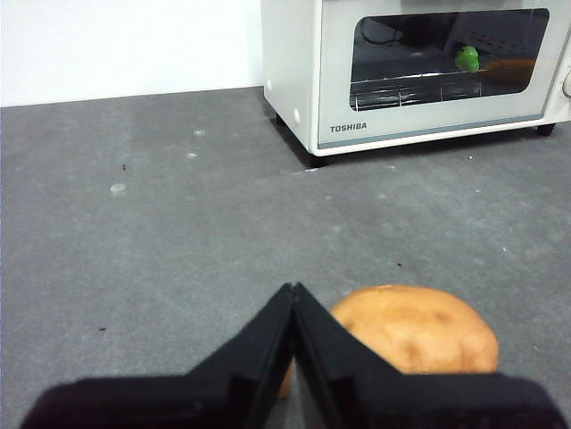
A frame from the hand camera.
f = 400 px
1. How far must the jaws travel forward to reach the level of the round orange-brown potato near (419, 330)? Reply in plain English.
The axial distance from the jaws to the round orange-brown potato near (419, 330) is 5.2 centimeters.
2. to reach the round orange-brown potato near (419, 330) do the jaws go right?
Yes.
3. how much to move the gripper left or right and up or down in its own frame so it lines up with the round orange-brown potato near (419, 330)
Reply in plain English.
The sideways and vertical offset from the gripper's axis to the round orange-brown potato near (419, 330) is 5.8 centimeters right and 4.4 centimeters down.
